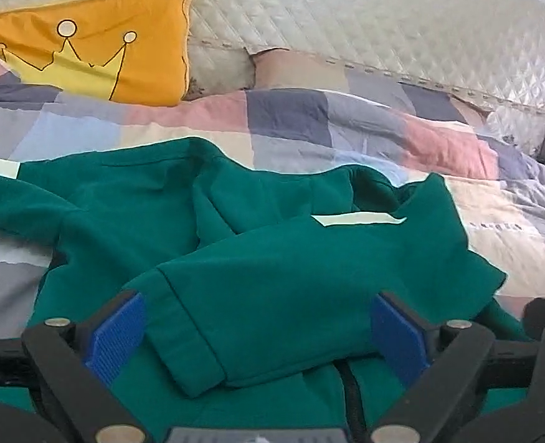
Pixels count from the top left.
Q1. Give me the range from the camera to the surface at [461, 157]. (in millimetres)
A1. approx. 997 mm

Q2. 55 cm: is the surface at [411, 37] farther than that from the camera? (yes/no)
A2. yes

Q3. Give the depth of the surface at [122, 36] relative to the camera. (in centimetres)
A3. approx. 102.9 cm

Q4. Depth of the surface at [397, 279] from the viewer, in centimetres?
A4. approx. 46.6 cm

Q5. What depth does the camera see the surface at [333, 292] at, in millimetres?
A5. approx. 401 mm

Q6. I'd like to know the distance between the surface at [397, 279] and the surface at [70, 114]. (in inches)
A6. approx. 26.9 in

